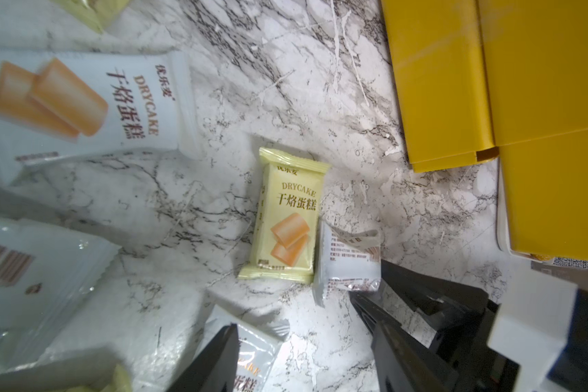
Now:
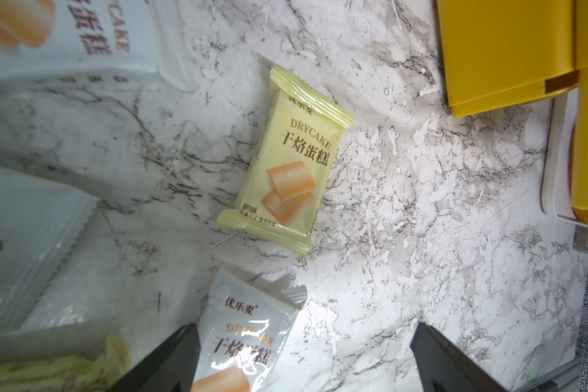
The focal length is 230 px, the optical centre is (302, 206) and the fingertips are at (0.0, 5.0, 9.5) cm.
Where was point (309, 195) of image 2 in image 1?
[306, 237]
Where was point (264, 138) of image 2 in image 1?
[265, 202]
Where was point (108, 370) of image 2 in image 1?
out of view
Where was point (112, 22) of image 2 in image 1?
[147, 114]
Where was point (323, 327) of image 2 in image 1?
[304, 358]
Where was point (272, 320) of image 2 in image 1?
[258, 352]
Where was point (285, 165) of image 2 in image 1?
[284, 219]
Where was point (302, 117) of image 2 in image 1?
[290, 179]
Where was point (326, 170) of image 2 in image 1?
[315, 213]
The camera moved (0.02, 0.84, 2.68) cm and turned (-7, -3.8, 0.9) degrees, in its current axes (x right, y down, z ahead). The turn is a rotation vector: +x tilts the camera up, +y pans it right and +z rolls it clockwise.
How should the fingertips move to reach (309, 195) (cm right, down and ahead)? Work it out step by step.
Match in image 1: (306, 237)
Lens distortion: small, but non-square pixels can throw off triangulation
Estimated depth: about 12.5 cm
Right of the camera = (x - centre x) * depth / focal length = (309 - 302) * 12.5 / 230 = 0.4 cm
Down from the camera = (y - centre y) * depth / focal length = (195 - 206) * 12.5 / 230 = -0.6 cm
From the fingertips = (right, down, depth) - fingertips = (0.4, -0.6, 12.5) - (0.0, 5.0, 9.5) = (0.4, -5.6, 3.0) cm
Between the fingers? no
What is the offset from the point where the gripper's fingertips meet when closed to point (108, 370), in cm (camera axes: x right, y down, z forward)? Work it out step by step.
Match in image 1: out of view, so can't triangulate
Estimated depth: about 8.5 cm
Right of the camera: about -7.2 cm
Down from the camera: about 5.7 cm
From the fingertips = (right, down, depth) - fingertips = (-7.2, 5.7, 8.5) - (0.0, 5.0, 9.5) = (-7.2, 0.7, -1.0) cm
Between the fingers? no
